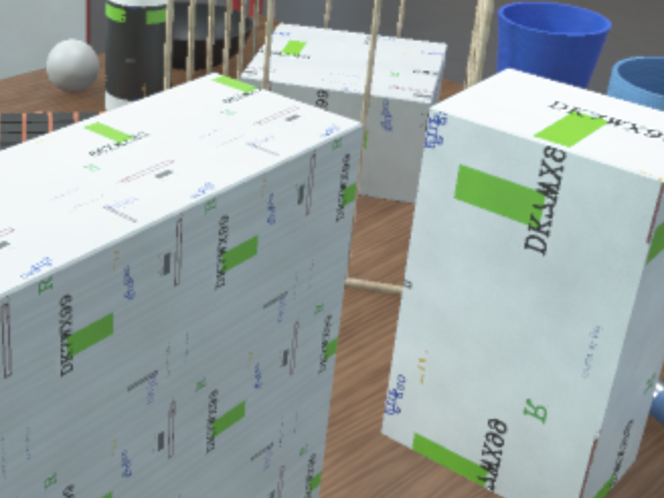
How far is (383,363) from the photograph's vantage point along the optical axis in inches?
23.73

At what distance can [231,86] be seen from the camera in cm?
39.2

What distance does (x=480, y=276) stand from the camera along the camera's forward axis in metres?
0.484

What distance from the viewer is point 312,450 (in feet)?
1.408

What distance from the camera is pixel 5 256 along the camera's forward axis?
274 mm

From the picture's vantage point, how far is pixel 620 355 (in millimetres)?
460

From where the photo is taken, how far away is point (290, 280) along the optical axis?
1.211 feet
